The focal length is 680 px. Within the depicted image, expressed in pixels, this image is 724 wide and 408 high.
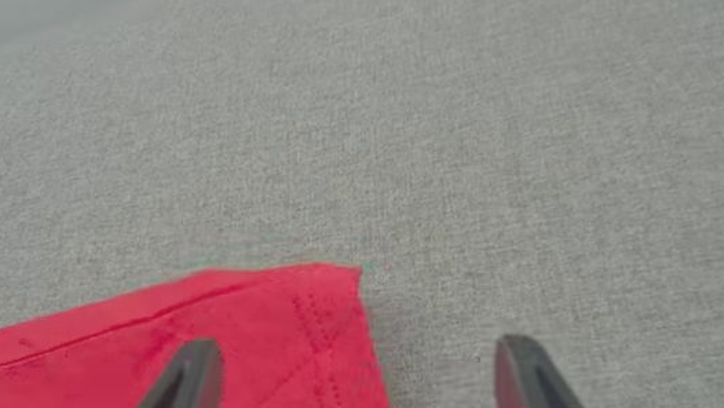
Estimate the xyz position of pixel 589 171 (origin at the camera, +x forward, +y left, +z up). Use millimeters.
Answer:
(215, -71, 10)

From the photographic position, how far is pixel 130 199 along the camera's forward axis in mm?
266

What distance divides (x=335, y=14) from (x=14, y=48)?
0.682 feet

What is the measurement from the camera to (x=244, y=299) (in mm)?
201

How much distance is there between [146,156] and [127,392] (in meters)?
0.11

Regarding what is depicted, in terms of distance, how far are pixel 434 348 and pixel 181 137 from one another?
14.6cm

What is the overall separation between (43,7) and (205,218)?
1.799ft

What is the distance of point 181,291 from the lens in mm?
212

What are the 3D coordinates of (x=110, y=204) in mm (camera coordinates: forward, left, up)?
(268, 99, -1)

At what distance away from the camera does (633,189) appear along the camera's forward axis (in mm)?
207

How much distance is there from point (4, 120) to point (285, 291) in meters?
0.21

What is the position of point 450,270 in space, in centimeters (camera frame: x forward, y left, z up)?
(20.6, -2.7, -2.1)

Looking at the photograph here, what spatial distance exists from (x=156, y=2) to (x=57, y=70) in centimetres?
6.6

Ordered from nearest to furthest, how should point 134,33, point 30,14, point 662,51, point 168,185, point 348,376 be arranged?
point 348,376 < point 662,51 < point 168,185 < point 134,33 < point 30,14

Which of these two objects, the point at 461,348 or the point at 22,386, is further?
the point at 22,386

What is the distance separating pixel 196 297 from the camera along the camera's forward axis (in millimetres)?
208

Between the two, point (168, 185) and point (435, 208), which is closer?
point (435, 208)

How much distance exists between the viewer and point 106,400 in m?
0.20

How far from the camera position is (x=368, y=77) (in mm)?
271

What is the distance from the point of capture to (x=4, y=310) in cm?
24.9

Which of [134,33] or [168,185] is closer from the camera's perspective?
[168,185]

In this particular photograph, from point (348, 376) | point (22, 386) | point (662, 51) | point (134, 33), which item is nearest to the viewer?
point (348, 376)

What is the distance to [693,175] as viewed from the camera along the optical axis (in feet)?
0.67
